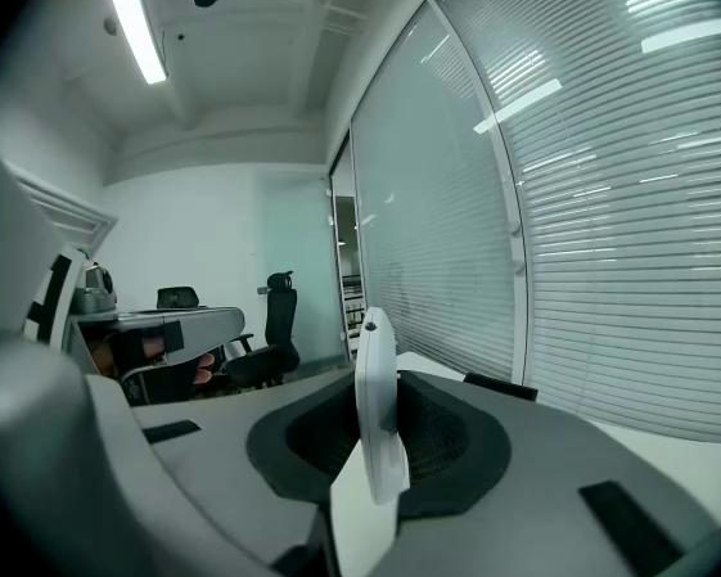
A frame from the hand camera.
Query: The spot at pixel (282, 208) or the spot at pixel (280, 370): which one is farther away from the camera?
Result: the spot at pixel (282, 208)
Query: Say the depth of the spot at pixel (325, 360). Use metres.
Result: 2.38m
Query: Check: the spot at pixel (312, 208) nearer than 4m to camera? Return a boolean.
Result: true
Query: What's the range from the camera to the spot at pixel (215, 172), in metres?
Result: 1.80m
